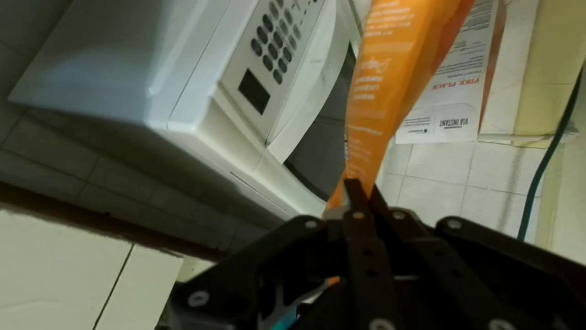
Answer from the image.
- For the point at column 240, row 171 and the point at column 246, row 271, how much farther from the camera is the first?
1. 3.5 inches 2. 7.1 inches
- 2
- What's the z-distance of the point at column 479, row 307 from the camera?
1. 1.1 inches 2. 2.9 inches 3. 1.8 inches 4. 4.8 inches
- 2
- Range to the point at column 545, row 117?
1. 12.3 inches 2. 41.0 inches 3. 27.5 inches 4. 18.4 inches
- 4
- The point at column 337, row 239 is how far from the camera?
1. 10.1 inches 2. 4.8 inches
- 2
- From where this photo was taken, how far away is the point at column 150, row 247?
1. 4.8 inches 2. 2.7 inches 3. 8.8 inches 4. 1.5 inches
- 3
